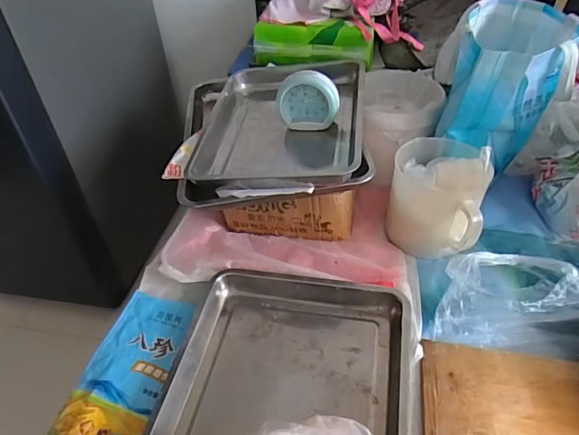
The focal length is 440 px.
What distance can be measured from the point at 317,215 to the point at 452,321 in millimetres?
289

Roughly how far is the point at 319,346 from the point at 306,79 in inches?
18.21

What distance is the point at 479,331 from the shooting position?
694mm

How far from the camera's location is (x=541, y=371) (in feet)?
2.096

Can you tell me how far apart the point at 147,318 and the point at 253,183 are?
29.3cm

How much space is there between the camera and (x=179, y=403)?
632 millimetres

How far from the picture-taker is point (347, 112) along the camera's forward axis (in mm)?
871

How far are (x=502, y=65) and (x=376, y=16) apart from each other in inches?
16.71

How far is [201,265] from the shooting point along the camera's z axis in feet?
2.587

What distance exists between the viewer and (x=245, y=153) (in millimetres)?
829

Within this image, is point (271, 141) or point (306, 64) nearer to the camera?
point (271, 141)

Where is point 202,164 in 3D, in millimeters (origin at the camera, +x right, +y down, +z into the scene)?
(-157, -96, 800)

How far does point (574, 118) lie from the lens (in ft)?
2.958

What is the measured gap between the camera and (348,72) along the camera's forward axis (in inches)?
36.87

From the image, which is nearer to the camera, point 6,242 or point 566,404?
point 566,404

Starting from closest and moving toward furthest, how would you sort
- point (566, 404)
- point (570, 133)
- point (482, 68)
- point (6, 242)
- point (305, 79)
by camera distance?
point (566, 404), point (482, 68), point (305, 79), point (570, 133), point (6, 242)

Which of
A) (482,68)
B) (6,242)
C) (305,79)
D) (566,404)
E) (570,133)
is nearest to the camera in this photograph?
(566,404)

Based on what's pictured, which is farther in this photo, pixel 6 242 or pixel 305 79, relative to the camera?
pixel 6 242

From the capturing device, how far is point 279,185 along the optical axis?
28.26 inches

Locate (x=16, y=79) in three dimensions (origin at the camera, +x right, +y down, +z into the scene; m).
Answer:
(-0.502, -0.253, 0.810)

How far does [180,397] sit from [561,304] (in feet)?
1.970

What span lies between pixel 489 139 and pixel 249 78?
51.6 cm

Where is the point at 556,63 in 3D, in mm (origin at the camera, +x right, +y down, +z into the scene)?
(442, -254, 729)
